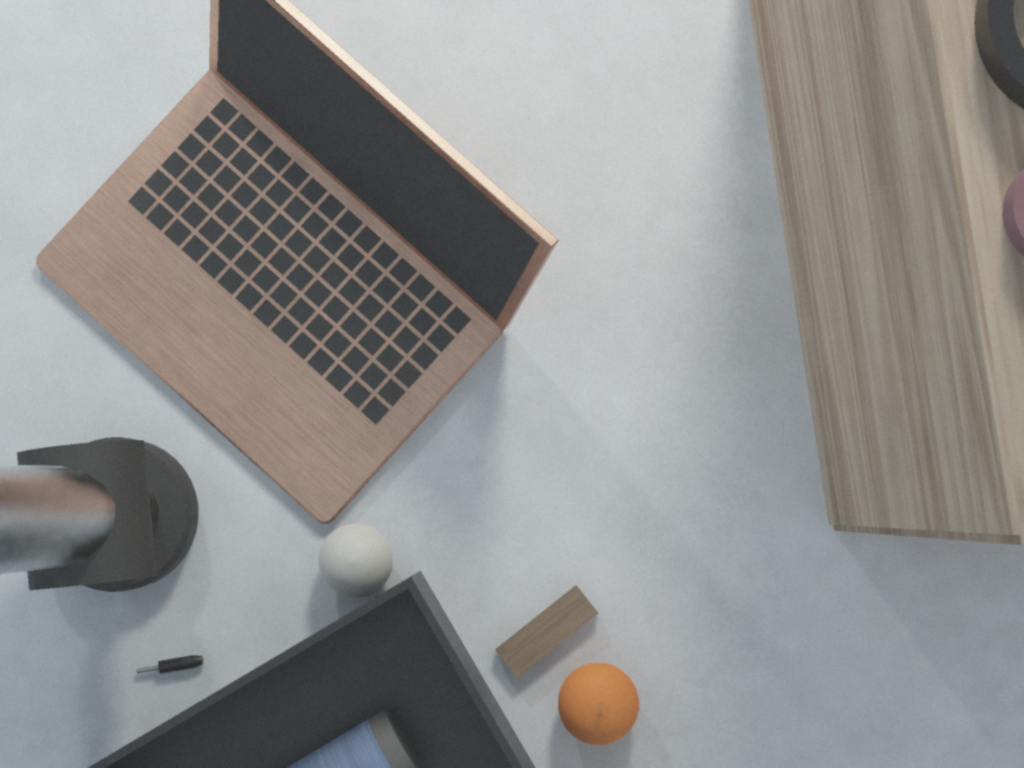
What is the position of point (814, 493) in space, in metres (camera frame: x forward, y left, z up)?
(1.324, -0.237, -0.086)

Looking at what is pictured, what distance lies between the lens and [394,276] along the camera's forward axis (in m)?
1.323

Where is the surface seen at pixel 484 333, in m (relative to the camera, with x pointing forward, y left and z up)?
(1.321, 0.021, 0.039)

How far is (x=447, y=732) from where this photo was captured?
4.291 ft

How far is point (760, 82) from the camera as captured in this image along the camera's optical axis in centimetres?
134.7

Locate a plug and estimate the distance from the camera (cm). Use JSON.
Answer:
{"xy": [174, 664], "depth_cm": 130.4}

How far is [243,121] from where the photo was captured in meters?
1.332

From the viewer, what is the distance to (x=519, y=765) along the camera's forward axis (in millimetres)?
1191

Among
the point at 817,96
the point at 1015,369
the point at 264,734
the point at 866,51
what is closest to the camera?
the point at 1015,369

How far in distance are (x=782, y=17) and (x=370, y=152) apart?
0.314m

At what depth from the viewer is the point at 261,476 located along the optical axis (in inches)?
52.18

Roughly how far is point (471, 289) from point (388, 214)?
0.086 meters

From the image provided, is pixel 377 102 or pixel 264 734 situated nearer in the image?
pixel 377 102

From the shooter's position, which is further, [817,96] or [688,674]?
[688,674]

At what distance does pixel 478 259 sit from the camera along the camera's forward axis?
1.245 meters

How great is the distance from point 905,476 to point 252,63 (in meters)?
0.572

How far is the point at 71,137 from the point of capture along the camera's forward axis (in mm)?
1345

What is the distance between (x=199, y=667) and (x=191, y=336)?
0.257 metres

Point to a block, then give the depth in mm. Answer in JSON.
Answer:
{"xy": [546, 631], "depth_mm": 1302}
